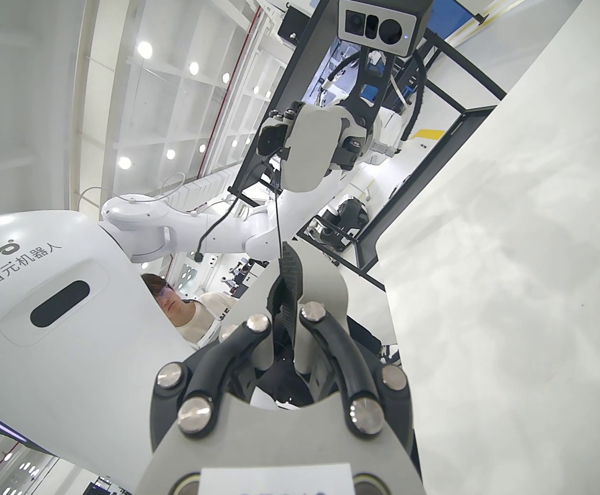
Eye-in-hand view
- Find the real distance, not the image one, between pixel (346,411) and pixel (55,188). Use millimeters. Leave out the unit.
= 4046
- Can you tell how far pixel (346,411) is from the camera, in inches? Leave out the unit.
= 2.3
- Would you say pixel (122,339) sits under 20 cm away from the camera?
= no
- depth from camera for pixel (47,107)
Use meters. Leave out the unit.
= 2.070
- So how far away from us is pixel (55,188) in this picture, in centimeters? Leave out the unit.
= 263.4
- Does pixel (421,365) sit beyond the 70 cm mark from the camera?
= no
